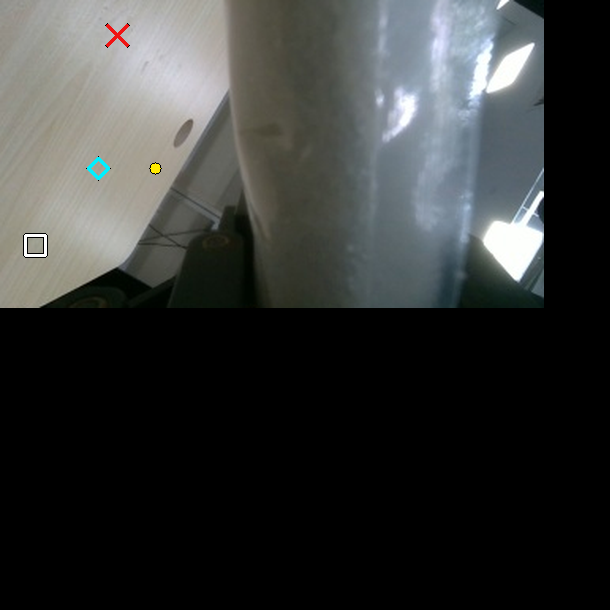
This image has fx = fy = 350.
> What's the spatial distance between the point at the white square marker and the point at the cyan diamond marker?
0.084m
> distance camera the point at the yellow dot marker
0.442m
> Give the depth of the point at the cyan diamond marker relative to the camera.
0.329m
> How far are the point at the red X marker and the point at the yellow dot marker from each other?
0.212m
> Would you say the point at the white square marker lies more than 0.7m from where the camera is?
Nope
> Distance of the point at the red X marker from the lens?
0.262m
